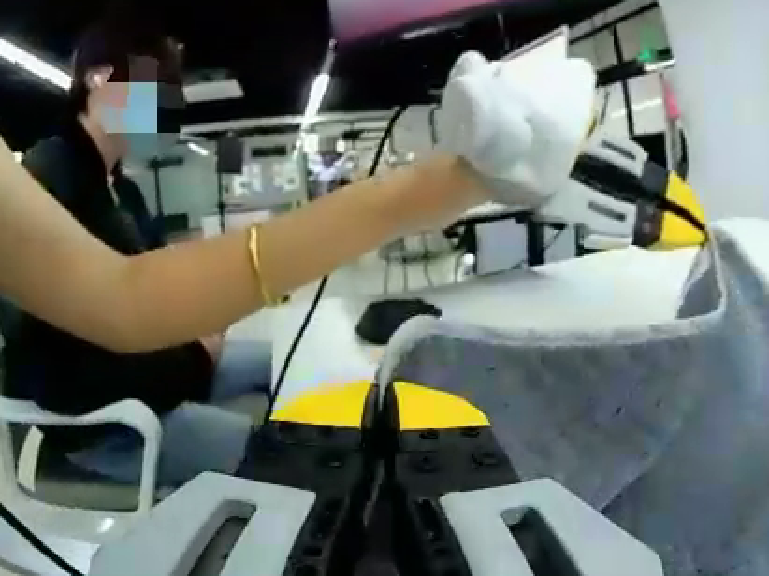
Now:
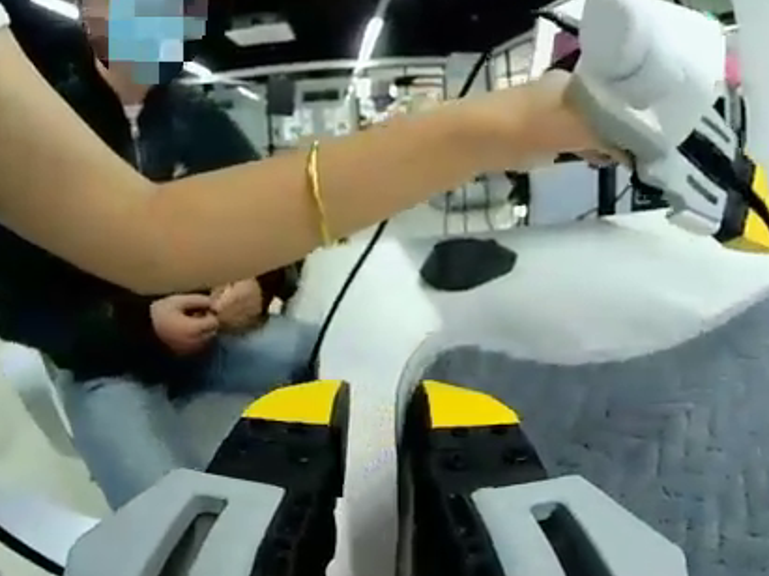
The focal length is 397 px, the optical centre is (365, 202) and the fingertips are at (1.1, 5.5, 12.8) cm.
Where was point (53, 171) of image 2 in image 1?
[44, 252]
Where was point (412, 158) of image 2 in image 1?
[336, 227]
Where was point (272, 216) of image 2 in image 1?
[222, 282]
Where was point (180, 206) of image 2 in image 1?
[148, 276]
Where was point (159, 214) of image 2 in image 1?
[132, 284]
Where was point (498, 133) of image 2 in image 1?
[408, 200]
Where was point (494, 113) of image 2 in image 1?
[399, 184]
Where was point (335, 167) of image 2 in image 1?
[272, 241]
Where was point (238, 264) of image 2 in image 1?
[197, 324]
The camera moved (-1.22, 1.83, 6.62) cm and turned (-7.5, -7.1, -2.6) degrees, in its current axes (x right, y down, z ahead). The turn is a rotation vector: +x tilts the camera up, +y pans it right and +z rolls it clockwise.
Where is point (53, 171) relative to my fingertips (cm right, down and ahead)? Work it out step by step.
Same point in image 1: (44, 252)
Lens distortion: too large to triangulate
Depth ≈ 18.6 cm
Right of the camera ≈ -19.0 cm
Down from the camera ≈ -1.9 cm
Offset = (right, down, depth) - fingertips = (-19.0, -1.9, 18.6) - (1.1, 5.5, 12.8) = (-20.1, -7.4, 5.8) cm
Between the fingers? no
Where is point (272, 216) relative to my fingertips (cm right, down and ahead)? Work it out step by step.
Same point in image 1: (222, 282)
Lens distortion: too large to triangulate
Depth ≈ 22.3 cm
Right of the camera = (x - centre x) × depth / focal length = (272 - 365) × 22.3 / 397 = -5.2 cm
Down from the camera = (y - centre y) × depth / focal length = (216 - 202) × 22.3 / 397 = 0.8 cm
Offset = (right, down, depth) - fingertips = (-5.2, 0.8, 22.3) - (1.1, 5.5, 12.8) = (-6.3, -4.7, 9.5) cm
Between the fingers? no
